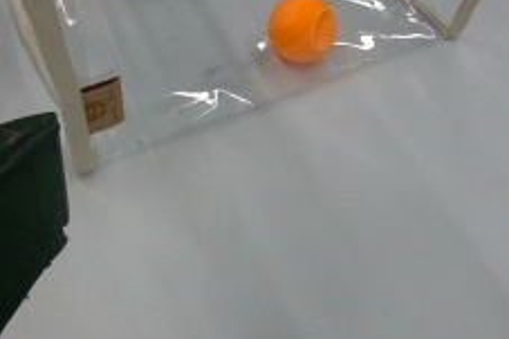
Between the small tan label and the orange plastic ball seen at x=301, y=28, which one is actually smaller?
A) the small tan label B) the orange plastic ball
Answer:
A) the small tan label
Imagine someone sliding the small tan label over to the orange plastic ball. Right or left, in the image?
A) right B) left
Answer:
A) right
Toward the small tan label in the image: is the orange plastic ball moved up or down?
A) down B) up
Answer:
A) down
